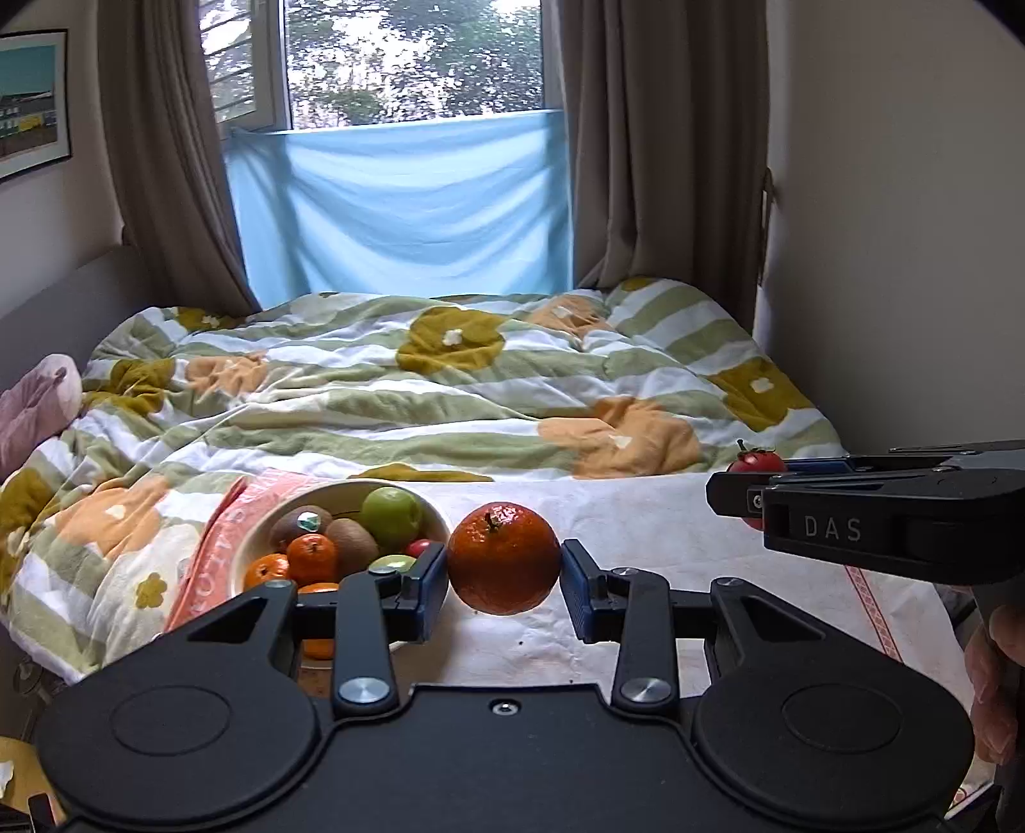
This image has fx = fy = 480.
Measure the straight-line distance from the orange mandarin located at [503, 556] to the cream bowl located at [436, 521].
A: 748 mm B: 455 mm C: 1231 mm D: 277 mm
D
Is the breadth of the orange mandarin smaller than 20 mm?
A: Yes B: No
B
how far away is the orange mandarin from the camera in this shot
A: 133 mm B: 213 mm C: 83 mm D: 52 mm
A
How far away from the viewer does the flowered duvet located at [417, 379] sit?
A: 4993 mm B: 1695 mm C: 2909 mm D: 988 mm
D
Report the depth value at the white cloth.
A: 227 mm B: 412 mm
B
